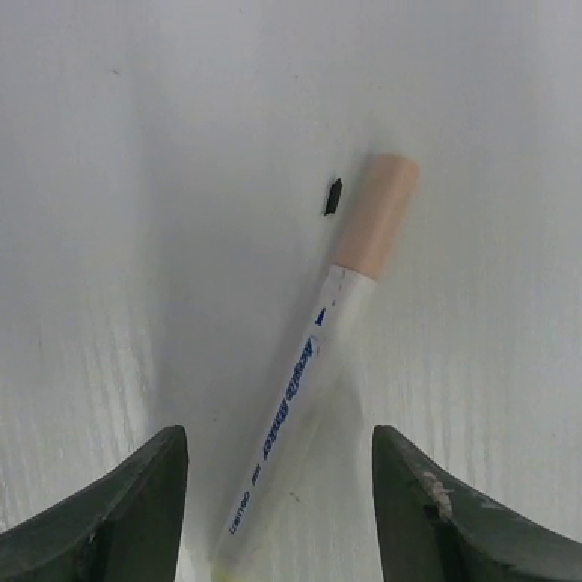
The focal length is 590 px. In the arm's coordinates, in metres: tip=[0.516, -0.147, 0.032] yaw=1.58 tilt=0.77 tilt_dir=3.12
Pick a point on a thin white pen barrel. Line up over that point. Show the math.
Thin white pen barrel: pixel (302, 391)
Where the gripper would land: (276, 430)
Offset right in the picture ≈ 0.007 m
Offset up in the picture ≈ 0.010 m
Picture right, in the arm's axes = (cos(yaw), sin(yaw)) = (cos(1.58), sin(1.58)) = (-0.009, 1.000)
Picture up, in the arm's axes = (-sin(yaw), cos(yaw)) = (-1.000, -0.009)
Move = offset right · picture right + offset up · picture up = 0.007 · (-0.009, 1.000) + 0.010 · (-1.000, -0.009) = (-0.010, 0.007) m
New position = tip + move = (0.516, -0.147) + (-0.010, 0.007) = (0.506, -0.140) m
Distance to move = √((-0.010)² + 0.007²) = 0.012 m
Already lined up (within 0.02 m)? 0.012 < 0.02, so yes
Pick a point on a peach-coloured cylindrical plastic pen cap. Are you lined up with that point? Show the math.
Peach-coloured cylindrical plastic pen cap: pixel (376, 219)
Where the gripper would land: (276, 430)
Offset right in the picture ≈ 0.026 m
Offset up in the picture ≈ 0.055 m
Picture right, in the arm's axes = (cos(yaw), sin(yaw)) = (cos(1.58), sin(1.58)) = (-0.009, 1.000)
Picture up, in the arm's axes = (-sin(yaw), cos(yaw)) = (-1.000, -0.009)
Move = offset right · picture right + offset up · picture up = 0.026 · (-0.009, 1.000) + 0.055 · (-1.000, -0.009) = (-0.055, 0.026) m
New position = tip + move = (0.516, -0.147) + (-0.055, 0.026) = (0.461, -0.121) m
Distance to move = √((-0.055)² + 0.026²) = 0.061 m
Lined up (within 0.02 m)? 0.061 ≥ 0.02, so no
